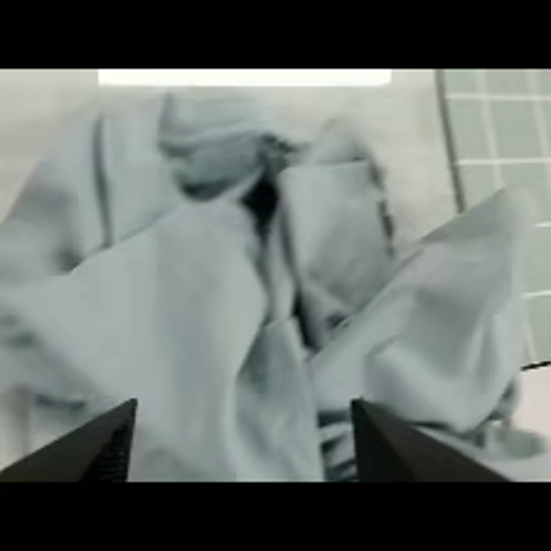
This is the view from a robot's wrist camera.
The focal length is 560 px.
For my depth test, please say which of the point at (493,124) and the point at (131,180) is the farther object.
The point at (493,124).
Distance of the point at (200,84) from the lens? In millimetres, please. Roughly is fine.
Approximately 378 millimeters.
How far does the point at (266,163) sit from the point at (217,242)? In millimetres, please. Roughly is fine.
Approximately 70 millimeters.
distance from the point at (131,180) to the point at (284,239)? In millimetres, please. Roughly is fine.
Approximately 100 millimeters.
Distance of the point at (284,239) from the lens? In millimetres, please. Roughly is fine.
Approximately 351 millimeters.
